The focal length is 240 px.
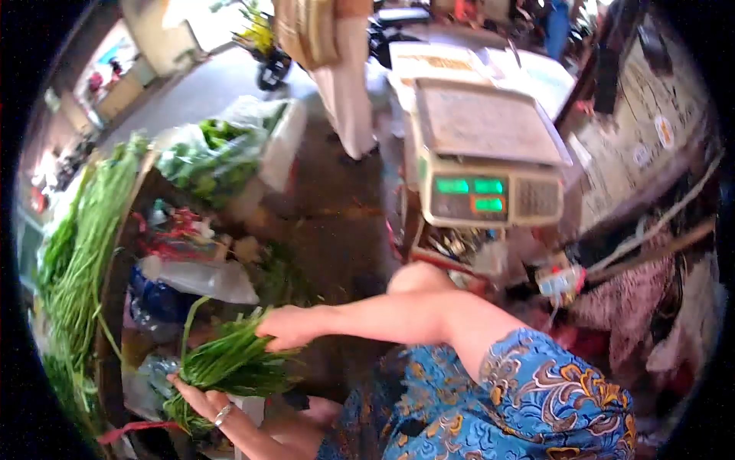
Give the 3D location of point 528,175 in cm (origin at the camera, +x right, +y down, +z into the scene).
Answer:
(29.3, -10.7, 37.8)

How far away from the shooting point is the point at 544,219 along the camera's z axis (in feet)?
1.294

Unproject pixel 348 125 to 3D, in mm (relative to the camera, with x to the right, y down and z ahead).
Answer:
(-116, -434, 906)

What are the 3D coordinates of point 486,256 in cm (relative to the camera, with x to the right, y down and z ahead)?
(28.9, 6.7, 56.9)

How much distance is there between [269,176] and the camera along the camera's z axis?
0.825m

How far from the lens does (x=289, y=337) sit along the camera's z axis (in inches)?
13.23

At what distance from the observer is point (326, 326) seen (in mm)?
331

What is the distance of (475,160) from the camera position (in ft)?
1.250

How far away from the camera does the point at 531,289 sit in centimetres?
59.4

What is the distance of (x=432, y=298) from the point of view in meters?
0.309

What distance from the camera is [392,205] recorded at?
43.25 inches

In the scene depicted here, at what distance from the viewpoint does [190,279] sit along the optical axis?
1.628 feet
